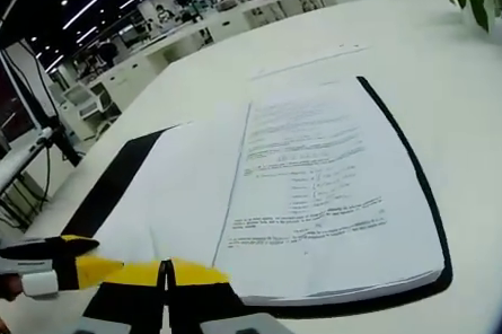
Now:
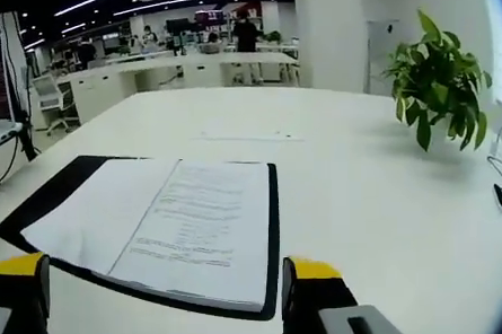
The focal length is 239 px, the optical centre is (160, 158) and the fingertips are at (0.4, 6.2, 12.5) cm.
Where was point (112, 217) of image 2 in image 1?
[188, 199]
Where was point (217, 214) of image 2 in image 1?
[331, 153]
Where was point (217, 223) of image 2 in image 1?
[337, 166]
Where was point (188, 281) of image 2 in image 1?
[340, 266]
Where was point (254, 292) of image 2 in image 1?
[435, 255]
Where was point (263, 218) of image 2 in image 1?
[392, 140]
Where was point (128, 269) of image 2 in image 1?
[238, 276]
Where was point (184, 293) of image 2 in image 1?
[343, 292]
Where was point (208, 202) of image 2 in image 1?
[311, 141]
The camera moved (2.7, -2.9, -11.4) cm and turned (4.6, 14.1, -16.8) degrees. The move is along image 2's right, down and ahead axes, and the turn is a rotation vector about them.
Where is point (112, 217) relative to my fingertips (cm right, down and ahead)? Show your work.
Match in image 1: (188, 199)
Lens distortion: small
Without the rotation = (188, 199) rotated by (-4.6, -14.1, 16.8) degrees = (113, 217)
Parallax in x = 113 − 112 = 1 px, too small to triangulate
Depth ≈ 36.8 cm
Right of the camera ≈ -7.7 cm
Down from the camera ≈ 9.5 cm
From the fingertips = (right, down, depth) − fingertips = (-7.7, 9.5, 36.8) − (0.4, 6.2, 12.5) = (-8.1, 3.3, 24.3) cm
Between the fingers? no
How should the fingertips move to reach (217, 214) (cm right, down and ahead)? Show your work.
Match in image 1: (331, 153)
Lens distortion: too large to triangulate
Depth ≈ 33.2 cm
Right of the camera ≈ 8.2 cm
Down from the camera ≈ 8.2 cm
From the fingertips = (right, down, depth) − fingertips = (8.2, 8.2, 33.2) − (0.4, 6.2, 12.5) = (7.8, 2.0, 20.7) cm
Between the fingers? no
